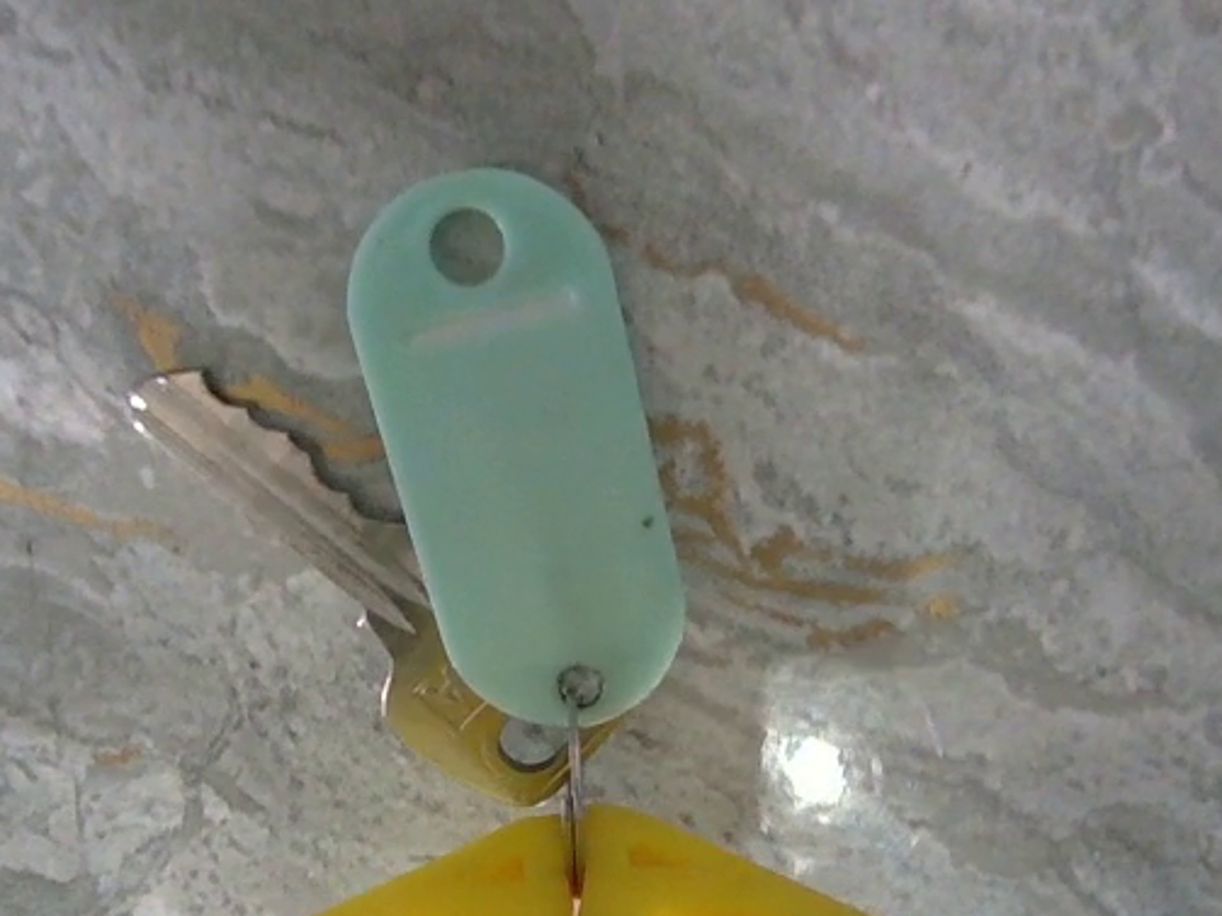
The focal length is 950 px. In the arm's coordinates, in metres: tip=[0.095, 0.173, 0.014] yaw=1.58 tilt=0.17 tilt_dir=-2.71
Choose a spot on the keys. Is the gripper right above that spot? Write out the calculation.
Keys: at (513, 470)
Spot straight below the gripper: (577, 837)
Error right in the image: about -0.005 m
Error up in the image: about 0.040 m
Image right, in the arm's axes = (cos(yaw), sin(yaw)) = (cos(1.58), sin(1.58)) = (-0.009, 1.000)
Image up, in the arm's axes = (-sin(yaw), cos(yaw)) = (-1.000, -0.009)
Move = error right * image right + error up * image up = -0.005 * (-0.009, 1.000) + 0.040 * (-1.000, -0.009) = (-0.040, -0.005) m
Goal = tip + move = (0.095, 0.173) + (-0.040, -0.005) = (0.055, 0.168) m
Distance to move = sqrt((-0.040)^2 + (-0.005)^2) = 0.040 m
Lined up (within 0.02 m)? 0.040 >= 0.02, so no
